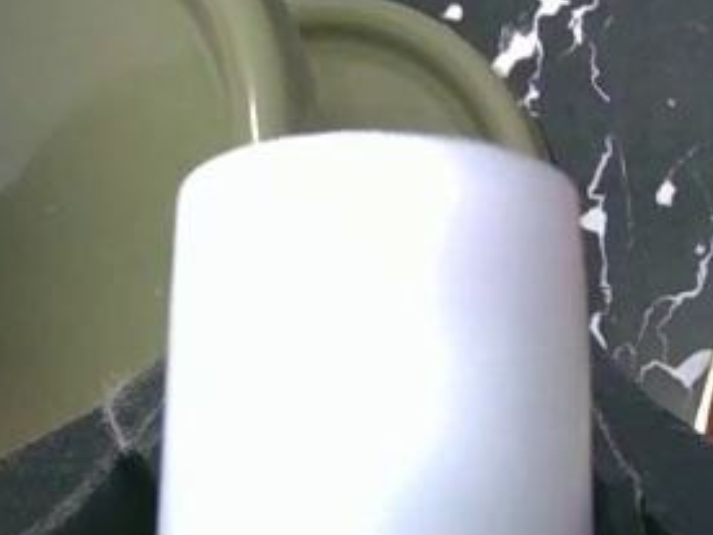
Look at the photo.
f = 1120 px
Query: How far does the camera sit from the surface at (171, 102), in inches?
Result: ~8.2 in
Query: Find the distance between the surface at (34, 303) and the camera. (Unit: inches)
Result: ~8.4 in
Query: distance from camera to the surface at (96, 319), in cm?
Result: ~20.4 cm
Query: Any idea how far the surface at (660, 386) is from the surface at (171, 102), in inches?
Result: ~5.9 in
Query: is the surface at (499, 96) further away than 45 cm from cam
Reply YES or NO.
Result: NO
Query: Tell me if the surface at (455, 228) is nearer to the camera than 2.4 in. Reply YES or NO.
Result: NO
